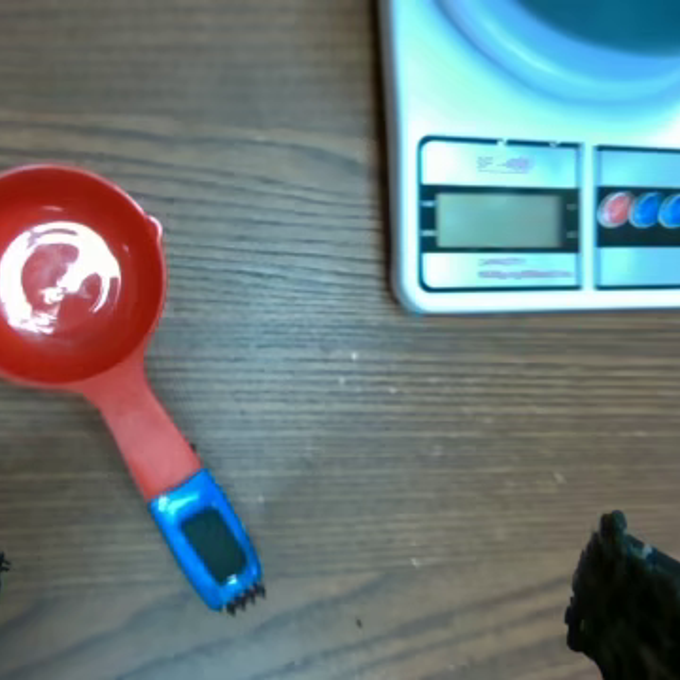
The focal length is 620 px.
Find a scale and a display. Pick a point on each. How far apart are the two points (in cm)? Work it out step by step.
Scale: at (569, 142), depth ≈ 23.1 cm
Display: at (486, 220), depth ≈ 22.5 cm
Offset across the image ≈ 4.6 cm
Depth offset = 23.1 − 22.5 = 0.6 cm
Straight-line distance = √(offset across the image² + depth offset²) = √(4.6² + 0.6²) = 4.6 cm
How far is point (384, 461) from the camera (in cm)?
22.9
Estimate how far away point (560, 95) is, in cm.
22.5
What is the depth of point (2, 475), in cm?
19.9
